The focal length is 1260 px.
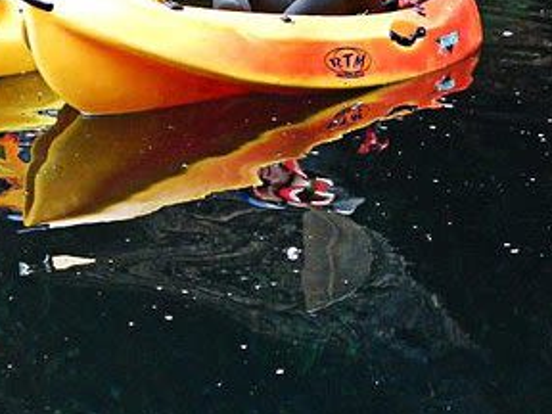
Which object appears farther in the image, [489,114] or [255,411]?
[489,114]

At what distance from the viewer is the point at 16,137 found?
5748mm

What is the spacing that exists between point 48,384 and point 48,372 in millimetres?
66

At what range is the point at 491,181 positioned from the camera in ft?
16.7

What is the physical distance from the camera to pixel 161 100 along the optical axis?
611 cm

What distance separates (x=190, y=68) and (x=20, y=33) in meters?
1.44

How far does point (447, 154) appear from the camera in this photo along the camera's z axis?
17.9 feet

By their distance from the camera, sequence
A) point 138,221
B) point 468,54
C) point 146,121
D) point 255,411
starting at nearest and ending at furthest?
point 255,411, point 138,221, point 146,121, point 468,54

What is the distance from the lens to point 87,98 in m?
5.89

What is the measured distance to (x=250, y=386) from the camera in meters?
3.30

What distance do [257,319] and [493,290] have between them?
0.77 metres

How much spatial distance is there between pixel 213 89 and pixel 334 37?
67 centimetres

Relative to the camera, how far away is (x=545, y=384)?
3368 mm

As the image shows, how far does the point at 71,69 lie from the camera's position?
5.69 m

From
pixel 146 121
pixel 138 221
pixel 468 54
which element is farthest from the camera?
pixel 468 54

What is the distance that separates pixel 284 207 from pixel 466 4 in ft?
11.2

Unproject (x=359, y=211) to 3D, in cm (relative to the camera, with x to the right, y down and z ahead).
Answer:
(30, 2, 466)

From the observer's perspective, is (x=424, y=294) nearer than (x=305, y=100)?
Yes

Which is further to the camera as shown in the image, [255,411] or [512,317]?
[512,317]

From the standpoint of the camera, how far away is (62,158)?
5.35m

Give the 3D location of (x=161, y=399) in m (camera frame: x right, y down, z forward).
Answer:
(-0.29, 0.49, 3.20)

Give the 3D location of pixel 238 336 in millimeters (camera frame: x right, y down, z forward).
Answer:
(-107, 364, 3580)

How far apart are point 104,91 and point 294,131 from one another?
2.99ft
